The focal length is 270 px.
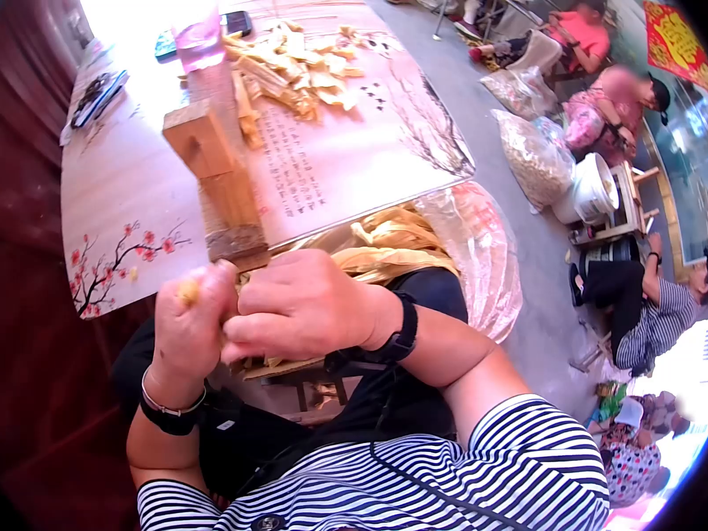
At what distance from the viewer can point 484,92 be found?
46.27 inches

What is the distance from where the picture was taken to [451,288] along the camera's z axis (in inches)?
14.56

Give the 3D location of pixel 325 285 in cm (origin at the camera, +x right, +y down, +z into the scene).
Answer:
(-1.9, 1.3, 17.9)

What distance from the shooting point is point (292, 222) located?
0.289m

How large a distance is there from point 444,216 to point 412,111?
0.188m

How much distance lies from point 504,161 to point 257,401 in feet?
4.624

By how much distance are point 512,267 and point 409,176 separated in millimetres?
427

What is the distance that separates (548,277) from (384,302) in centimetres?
123.4

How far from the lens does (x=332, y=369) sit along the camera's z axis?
26.4 centimetres

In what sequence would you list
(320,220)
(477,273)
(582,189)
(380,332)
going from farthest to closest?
(582,189) → (477,273) → (320,220) → (380,332)

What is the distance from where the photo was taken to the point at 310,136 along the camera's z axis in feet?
0.999

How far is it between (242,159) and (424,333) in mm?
262

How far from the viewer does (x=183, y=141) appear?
0.168 metres

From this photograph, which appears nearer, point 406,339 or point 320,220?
point 406,339

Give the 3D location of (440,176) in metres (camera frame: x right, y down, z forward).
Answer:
(0.121, -0.121, 0.349)

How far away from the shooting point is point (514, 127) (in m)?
1.032

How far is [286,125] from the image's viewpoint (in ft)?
0.973

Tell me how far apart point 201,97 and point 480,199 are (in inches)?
19.88

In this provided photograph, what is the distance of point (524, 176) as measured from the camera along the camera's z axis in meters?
1.029

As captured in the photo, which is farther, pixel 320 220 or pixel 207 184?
pixel 320 220

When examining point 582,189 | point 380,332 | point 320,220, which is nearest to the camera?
point 380,332

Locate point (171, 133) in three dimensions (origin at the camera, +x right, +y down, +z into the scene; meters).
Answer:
(-0.136, -0.097, 0.152)

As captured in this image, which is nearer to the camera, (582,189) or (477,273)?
(477,273)
